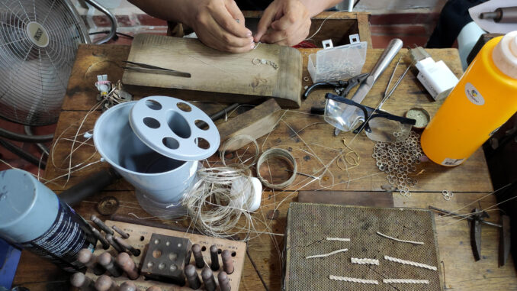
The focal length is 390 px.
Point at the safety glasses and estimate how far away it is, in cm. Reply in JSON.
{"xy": [371, 118], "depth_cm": 63.8}
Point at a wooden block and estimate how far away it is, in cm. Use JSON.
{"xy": [218, 71], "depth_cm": 65.0}
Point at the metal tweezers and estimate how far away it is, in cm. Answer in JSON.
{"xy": [154, 69], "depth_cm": 65.1}
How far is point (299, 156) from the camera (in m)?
0.627
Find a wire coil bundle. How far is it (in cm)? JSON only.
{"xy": [220, 201], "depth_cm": 58.9}
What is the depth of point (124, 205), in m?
0.592
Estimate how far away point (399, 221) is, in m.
0.546
